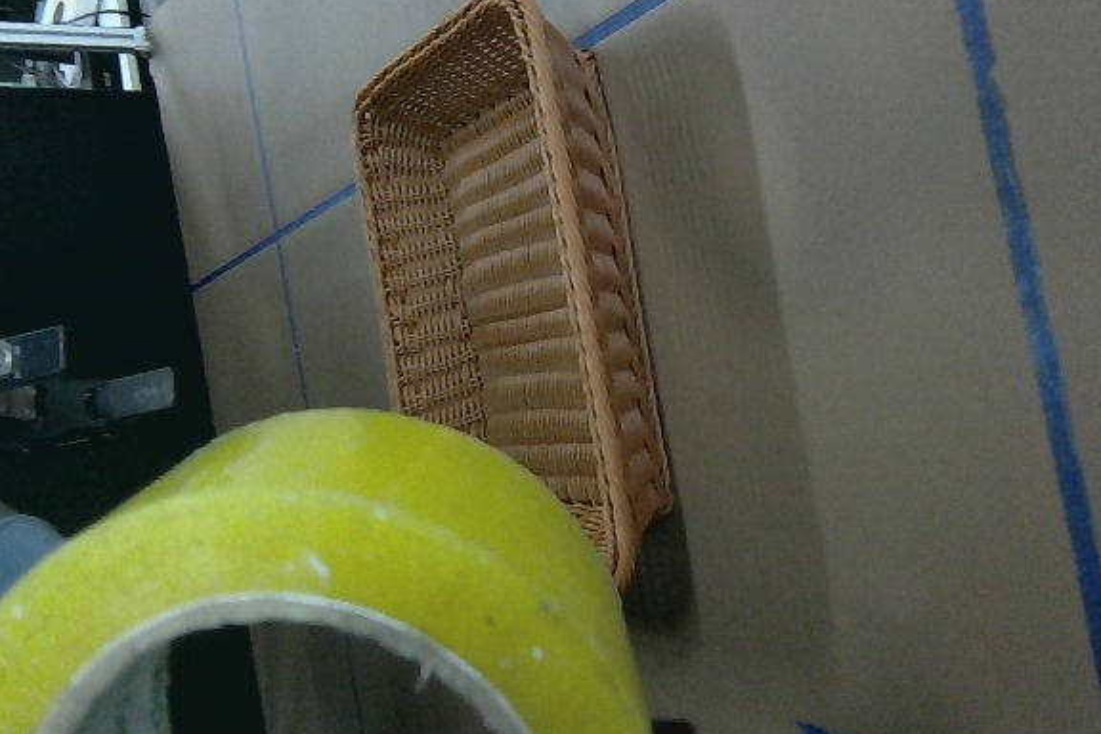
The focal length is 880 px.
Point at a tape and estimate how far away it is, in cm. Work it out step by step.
Location: (387, 528)
Endpoints: (18, 583), (610, 583)
Size in pixels = 610 - 18 = 592 px
Real size: about 7.9 cm
Distance = focal length * real size / size in pixels = 880 * 7.9 / 592 = 11.7 cm
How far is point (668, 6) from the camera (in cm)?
47.1
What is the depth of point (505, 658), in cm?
10.7
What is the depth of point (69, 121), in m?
1.313
